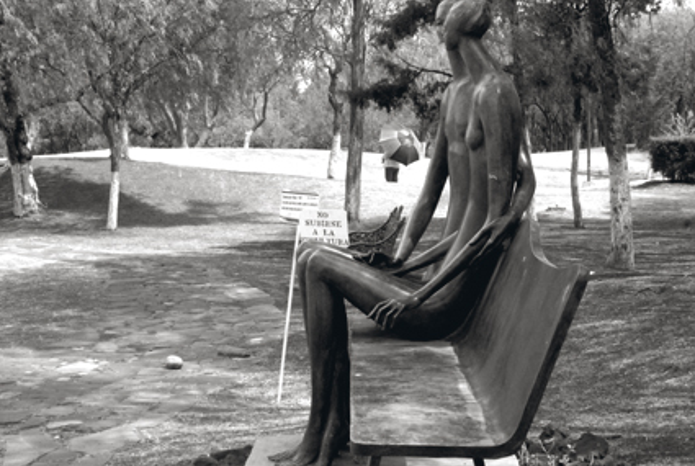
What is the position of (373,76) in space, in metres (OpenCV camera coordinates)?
(1.08, -6.50, 40.42)

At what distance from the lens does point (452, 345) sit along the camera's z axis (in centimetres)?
420

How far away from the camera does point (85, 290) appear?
12878 mm

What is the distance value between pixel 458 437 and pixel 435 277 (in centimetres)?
105

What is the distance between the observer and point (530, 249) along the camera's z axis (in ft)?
11.3

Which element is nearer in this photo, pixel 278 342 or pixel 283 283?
pixel 278 342

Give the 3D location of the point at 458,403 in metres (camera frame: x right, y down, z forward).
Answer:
(0.38, 0.58, 3.43)

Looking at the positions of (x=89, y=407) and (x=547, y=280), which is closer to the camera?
(x=547, y=280)

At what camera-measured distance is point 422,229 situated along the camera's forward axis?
4540 mm

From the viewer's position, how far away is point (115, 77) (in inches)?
813

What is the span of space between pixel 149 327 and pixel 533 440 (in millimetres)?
5643

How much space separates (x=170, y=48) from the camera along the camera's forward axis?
21.7 metres

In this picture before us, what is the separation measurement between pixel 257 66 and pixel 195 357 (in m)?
18.8

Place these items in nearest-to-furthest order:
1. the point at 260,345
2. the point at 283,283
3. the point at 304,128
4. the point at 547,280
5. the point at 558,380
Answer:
the point at 547,280 → the point at 558,380 → the point at 260,345 → the point at 283,283 → the point at 304,128

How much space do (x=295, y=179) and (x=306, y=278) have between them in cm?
2694

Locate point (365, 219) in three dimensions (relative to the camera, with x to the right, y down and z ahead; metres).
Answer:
(0.44, -0.33, 24.37)

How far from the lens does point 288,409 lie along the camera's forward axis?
6.69m

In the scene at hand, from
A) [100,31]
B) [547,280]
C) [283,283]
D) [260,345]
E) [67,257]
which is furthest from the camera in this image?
[100,31]

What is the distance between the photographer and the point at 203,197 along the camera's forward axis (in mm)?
27631

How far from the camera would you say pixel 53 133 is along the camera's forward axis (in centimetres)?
4914

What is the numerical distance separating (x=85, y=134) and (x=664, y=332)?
43.6 meters

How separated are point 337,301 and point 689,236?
1499cm
